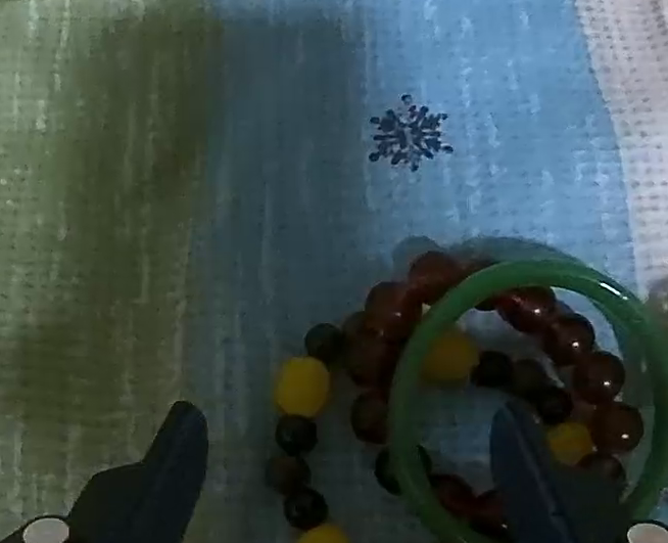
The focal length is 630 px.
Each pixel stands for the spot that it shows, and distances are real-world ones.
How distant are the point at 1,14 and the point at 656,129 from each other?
8.38 inches

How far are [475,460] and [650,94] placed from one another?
11.9 centimetres

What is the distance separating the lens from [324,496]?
143 millimetres

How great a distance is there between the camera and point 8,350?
0.150 meters

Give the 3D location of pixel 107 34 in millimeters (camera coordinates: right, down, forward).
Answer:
(-71, -73, 177)

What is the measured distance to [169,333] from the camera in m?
0.153

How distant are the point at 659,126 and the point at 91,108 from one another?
168mm

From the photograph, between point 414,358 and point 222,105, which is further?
point 222,105

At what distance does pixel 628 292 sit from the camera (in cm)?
14.0

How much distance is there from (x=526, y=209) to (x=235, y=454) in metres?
0.097

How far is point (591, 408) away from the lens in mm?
143

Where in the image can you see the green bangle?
(535, 394)

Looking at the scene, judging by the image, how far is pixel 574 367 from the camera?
0.477ft

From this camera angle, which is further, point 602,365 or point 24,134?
point 24,134

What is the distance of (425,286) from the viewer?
0.146 m

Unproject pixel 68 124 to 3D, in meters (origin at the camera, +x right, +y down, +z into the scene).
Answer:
(-0.077, -0.043, 0.168)

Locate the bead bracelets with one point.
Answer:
[337, 457]

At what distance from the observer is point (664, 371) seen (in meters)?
0.136

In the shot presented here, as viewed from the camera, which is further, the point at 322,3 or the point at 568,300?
the point at 322,3
